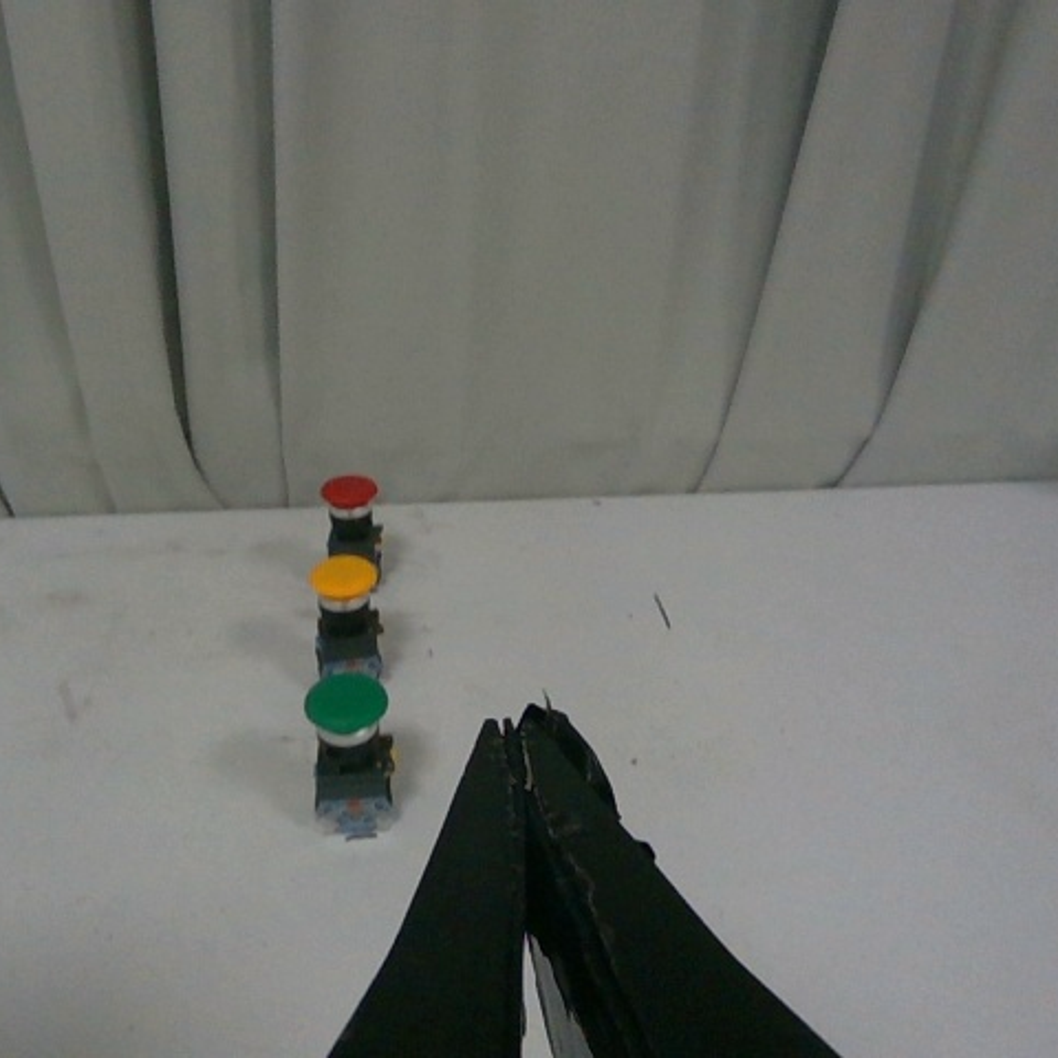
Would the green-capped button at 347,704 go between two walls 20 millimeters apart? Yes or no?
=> No.
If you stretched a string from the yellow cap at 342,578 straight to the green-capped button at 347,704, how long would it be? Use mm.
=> 104 millimeters.
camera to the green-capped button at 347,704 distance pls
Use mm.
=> 402 millimeters.
